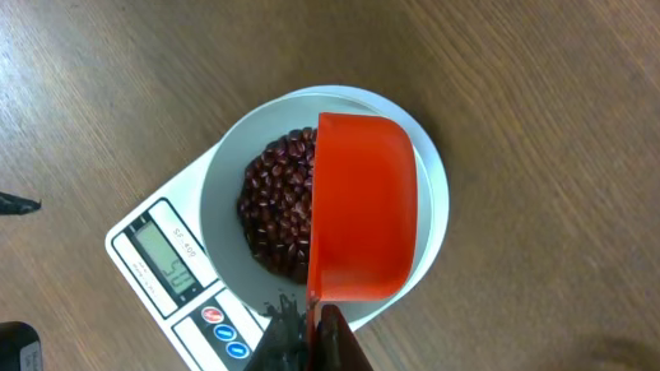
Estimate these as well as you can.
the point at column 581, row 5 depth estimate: 29.0 centimeters
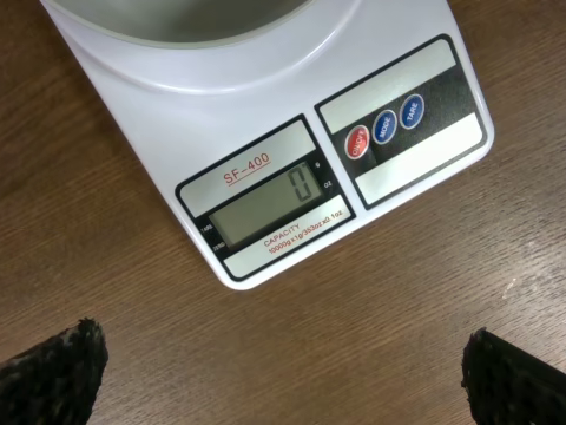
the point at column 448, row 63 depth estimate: 17.1 centimeters
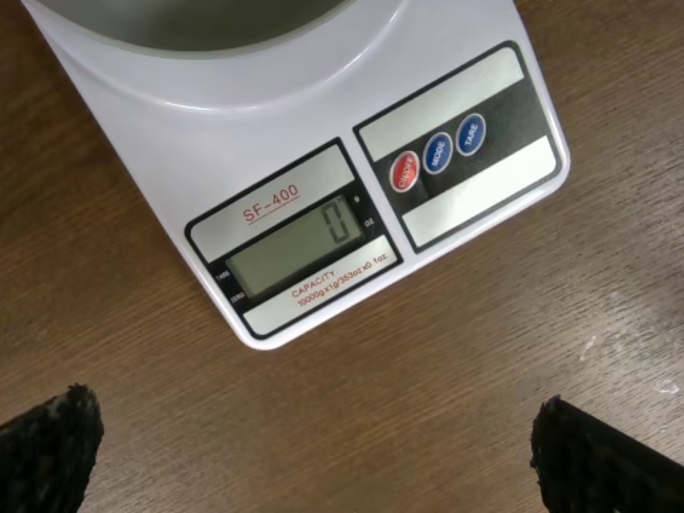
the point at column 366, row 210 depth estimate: 18.0 centimeters
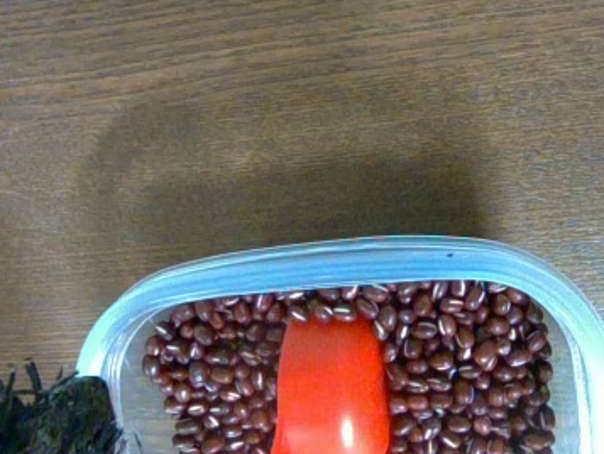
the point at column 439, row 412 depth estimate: 17.6 centimeters
